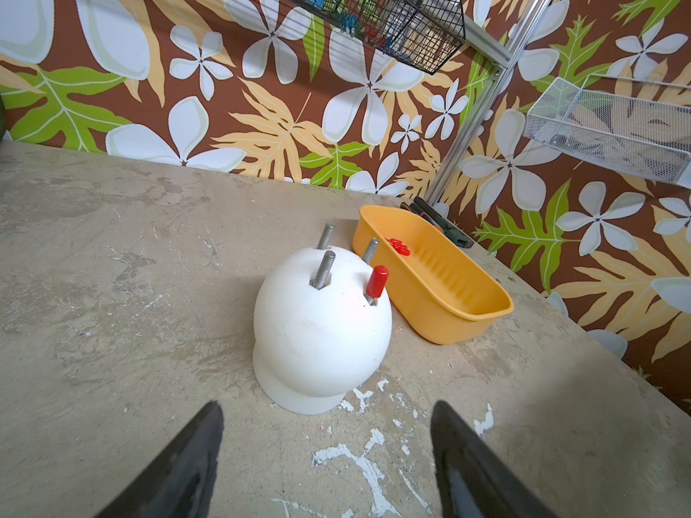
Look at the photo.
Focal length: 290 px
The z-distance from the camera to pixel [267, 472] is twenty centimetres.
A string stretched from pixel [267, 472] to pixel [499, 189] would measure eighty-four centimetres.
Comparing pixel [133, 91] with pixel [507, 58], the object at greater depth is pixel [507, 58].
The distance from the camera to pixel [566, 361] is forty-nine centimetres.
